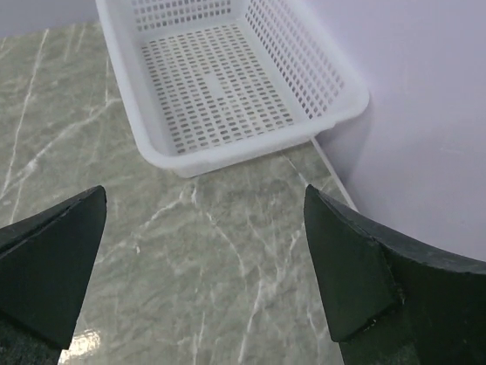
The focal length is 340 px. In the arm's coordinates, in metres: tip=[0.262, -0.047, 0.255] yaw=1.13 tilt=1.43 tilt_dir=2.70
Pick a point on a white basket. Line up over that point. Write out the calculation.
White basket: pixel (230, 72)
Going straight down, the gripper lands at: (210, 296)
Error right in the picture ≈ 0.029 m
Error up in the picture ≈ 0.329 m
Picture right, in the arm's axes = (cos(yaw), sin(yaw)) = (cos(1.13), sin(1.13)) = (0.427, 0.904)
Picture up, in the arm's axes = (-sin(yaw), cos(yaw)) = (-0.904, 0.427)
Move = error right × picture right + error up × picture up = 0.029 × (0.427, 0.904) + 0.329 × (-0.904, 0.427) = (-0.285, 0.167) m
New position = tip + move = (0.262, -0.047) + (-0.285, 0.167) = (-0.023, 0.120) m
Length of the move = √((-0.285)² + 0.167²) = 0.330 m
Lined up before moving (within 0.02 m)? 0.330 ≥ 0.02, so no
